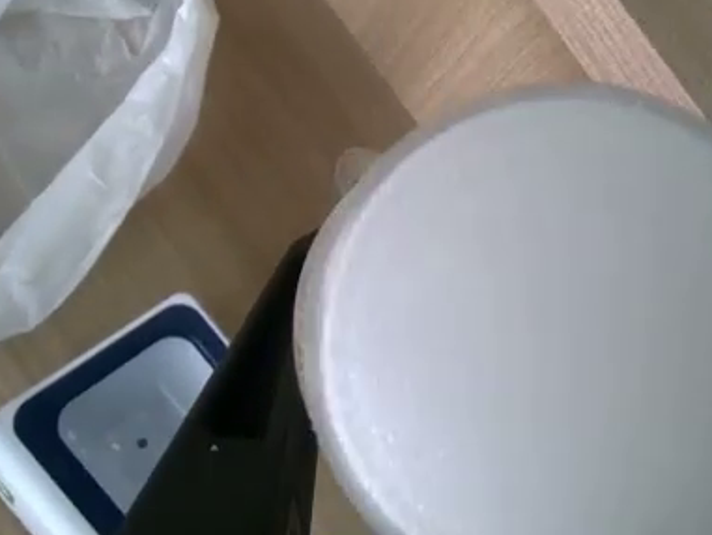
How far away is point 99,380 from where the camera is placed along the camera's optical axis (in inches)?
11.57

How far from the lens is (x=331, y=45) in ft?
1.62

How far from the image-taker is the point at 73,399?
11.26 inches

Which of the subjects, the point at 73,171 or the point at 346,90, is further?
the point at 346,90

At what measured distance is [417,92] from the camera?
0.45 m

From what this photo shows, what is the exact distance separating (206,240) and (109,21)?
0.15 meters

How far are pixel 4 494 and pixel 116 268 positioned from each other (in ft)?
0.43

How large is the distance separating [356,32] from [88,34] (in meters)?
0.18

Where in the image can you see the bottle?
(563,348)

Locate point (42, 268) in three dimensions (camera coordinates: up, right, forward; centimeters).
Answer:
(-0.1, -13.7, 28.3)

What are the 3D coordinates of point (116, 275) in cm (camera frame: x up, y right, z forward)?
(-0.5, -13.7, 36.9)

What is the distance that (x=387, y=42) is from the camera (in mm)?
451

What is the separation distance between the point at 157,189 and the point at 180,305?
0.354ft

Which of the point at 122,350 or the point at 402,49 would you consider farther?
the point at 402,49

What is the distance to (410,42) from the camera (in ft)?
1.43

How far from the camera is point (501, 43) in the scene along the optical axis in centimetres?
37.6

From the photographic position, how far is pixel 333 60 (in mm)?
494
